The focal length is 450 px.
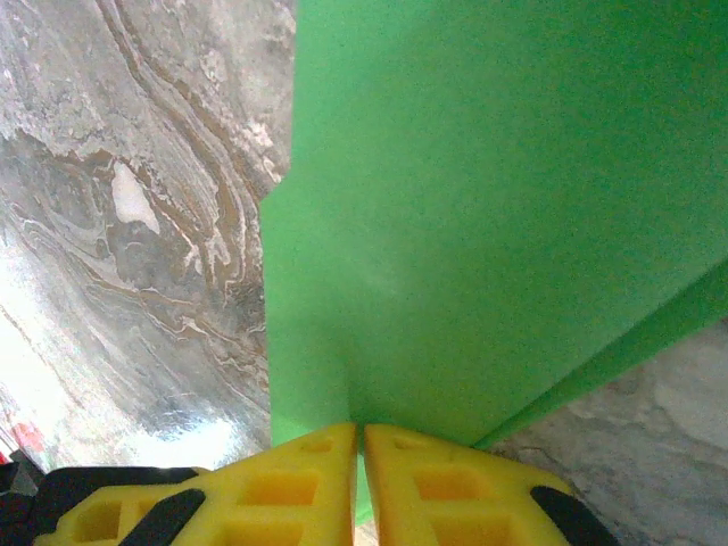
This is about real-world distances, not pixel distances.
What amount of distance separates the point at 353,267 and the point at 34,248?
16.9 cm

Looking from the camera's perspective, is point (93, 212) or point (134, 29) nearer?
point (134, 29)

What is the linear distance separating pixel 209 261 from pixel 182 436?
86 millimetres

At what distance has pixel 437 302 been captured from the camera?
72 millimetres

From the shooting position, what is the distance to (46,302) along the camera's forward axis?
0.20 meters

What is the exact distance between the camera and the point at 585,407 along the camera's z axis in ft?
0.20

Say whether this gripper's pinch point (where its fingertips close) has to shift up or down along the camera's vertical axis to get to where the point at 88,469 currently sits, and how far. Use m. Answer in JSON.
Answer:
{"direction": "down", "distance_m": 0.018}

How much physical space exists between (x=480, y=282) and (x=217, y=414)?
0.10 metres

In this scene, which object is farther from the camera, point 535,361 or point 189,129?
point 189,129

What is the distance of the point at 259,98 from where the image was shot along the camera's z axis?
7.8cm

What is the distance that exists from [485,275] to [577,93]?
0.087 feet

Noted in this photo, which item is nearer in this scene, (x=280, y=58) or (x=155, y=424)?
(x=280, y=58)

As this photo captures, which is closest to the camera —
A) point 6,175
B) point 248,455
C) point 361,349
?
point 361,349

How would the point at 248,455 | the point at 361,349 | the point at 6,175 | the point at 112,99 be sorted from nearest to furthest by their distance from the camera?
the point at 361,349 → the point at 112,99 → the point at 248,455 → the point at 6,175

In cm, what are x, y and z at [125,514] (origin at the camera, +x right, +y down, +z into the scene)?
(-6.3, 6.4, 11.6)

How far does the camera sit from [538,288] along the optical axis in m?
0.06

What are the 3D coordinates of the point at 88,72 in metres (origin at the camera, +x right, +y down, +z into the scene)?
(-0.068, -0.049, 0.108)

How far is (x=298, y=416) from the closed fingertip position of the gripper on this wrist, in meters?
0.02

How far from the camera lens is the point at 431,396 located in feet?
0.26

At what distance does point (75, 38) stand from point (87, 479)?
0.369 ft

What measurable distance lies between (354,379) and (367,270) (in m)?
0.03

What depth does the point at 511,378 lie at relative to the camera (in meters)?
0.07

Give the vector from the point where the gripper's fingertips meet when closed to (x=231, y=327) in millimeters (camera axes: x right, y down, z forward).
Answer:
(-34, -22, 17)

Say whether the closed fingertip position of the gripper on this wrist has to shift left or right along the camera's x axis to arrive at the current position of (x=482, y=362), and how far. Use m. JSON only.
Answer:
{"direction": "right", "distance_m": 0.018}

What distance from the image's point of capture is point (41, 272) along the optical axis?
18.8cm

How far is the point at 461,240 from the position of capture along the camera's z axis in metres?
0.07

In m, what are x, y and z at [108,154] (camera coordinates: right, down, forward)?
(-0.068, -0.032, 0.116)
